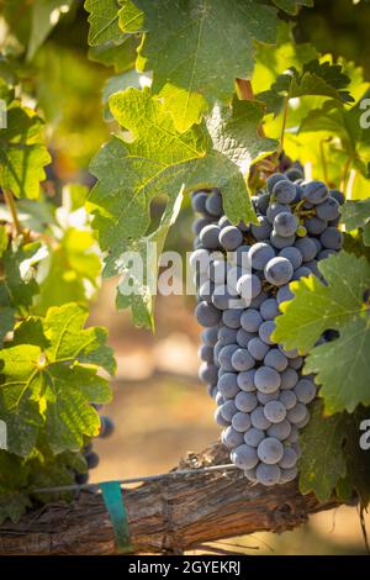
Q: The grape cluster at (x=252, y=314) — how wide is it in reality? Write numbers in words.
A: Eighty-five millimetres.
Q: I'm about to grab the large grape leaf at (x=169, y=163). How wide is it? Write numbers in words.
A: One hundred nine millimetres.
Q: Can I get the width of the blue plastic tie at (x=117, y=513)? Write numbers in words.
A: Eleven millimetres.
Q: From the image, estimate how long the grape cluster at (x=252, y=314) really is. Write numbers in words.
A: One hundred ninety millimetres.
